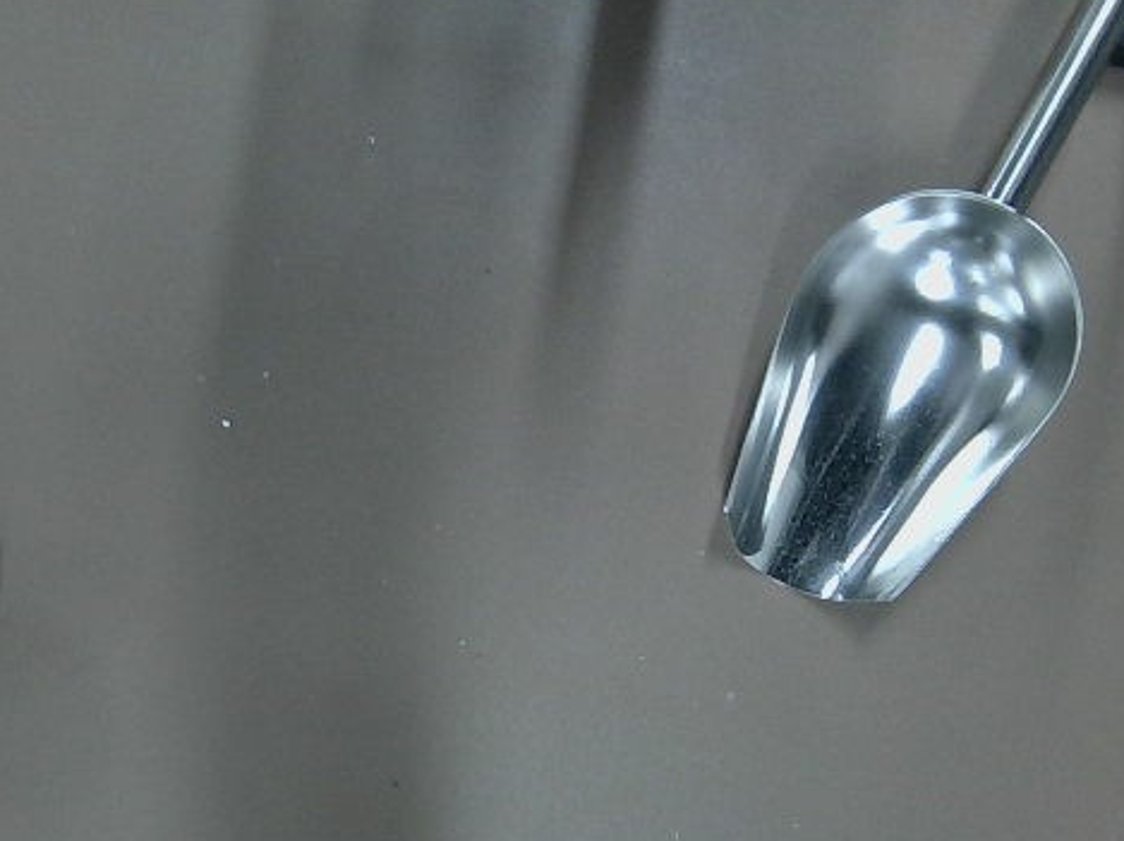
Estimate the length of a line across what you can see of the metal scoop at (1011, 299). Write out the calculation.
Real size ≈ 8.5 cm
Opposite edges: (890, 200), (1079, 355)
Size in pixels = sqrt((1079 - 890)^2 + (355 - 200)^2) = 244 px
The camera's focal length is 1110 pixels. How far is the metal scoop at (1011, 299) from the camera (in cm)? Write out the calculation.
Distance from the camera = focal length * real size / size in pixels = 1110 * 8.5 / 244 = 38.7 cm
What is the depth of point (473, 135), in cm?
41.5
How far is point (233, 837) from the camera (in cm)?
41.4
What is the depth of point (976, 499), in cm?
39.4
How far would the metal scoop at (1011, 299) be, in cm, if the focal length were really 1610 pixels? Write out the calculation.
Distance from the camera = focal length * real size / size in pixels = 1610 * 8.5 / 244 = 56.1 cm
